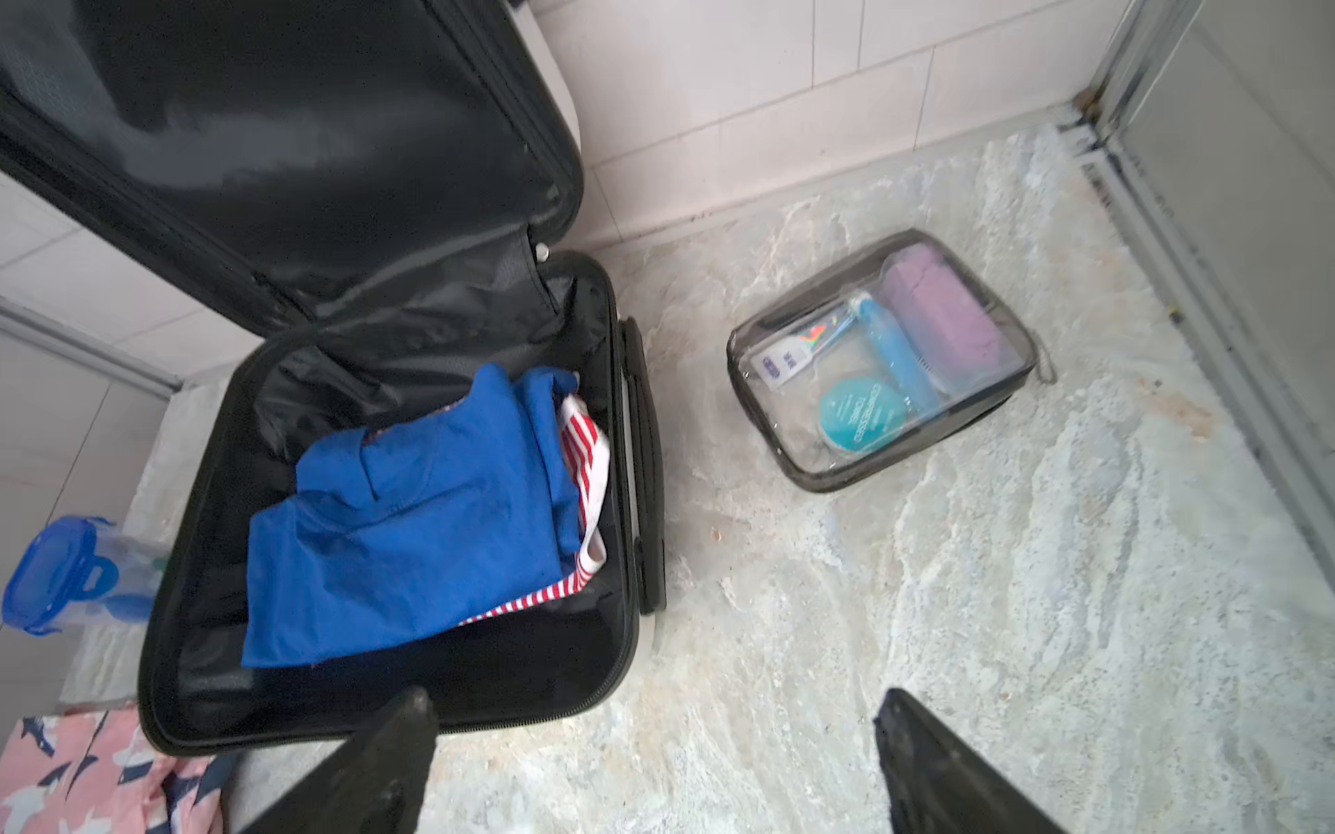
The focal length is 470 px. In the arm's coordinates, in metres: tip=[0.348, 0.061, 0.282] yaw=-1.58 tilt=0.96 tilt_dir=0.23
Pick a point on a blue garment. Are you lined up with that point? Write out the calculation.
Blue garment: at (428, 522)
Where the gripper would land, going straight down: (761, 698)
Gap right in the image ≈ -0.241 m
Gap up in the image ≈ 0.121 m
Image right, in the arm's axes = (cos(yaw), sin(yaw)) = (cos(-1.58), sin(-1.58)) = (-0.009, -1.000)
Image up, in the arm's axes = (-sin(yaw), cos(yaw)) = (1.000, -0.009)
Move = gap right · image right + gap up · image up = -0.241 · (-0.009, -1.000) + 0.121 · (1.000, -0.009) = (0.123, 0.240) m
New position = tip + move = (0.348, 0.061) + (0.123, 0.240) = (0.471, 0.301) m
Distance to move = √(0.123² + 0.240²) = 0.270 m
Lined up (within 0.02 m)? 0.270 ≥ 0.02, so no
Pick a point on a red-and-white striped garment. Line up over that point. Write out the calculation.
Red-and-white striped garment: at (586, 450)
Where the gripper would land, going straight down: (761, 698)
Gap right in the image ≈ -0.101 m
Gap up in the image ≈ 0.155 m
Image right, in the arm's axes = (cos(yaw), sin(yaw)) = (cos(-1.58), sin(-1.58)) = (-0.009, -1.000)
Image up, in the arm's axes = (-sin(yaw), cos(yaw)) = (1.000, -0.009)
Move = gap right · image right + gap up · image up = -0.101 · (-0.009, -1.000) + 0.155 · (1.000, -0.009) = (0.156, 0.100) m
New position = tip + move = (0.348, 0.061) + (0.156, 0.100) = (0.504, 0.161) m
Distance to move = √(0.156² + 0.100²) = 0.185 m
Lined up before moving (within 0.02 m)? 0.185 ≥ 0.02, so no
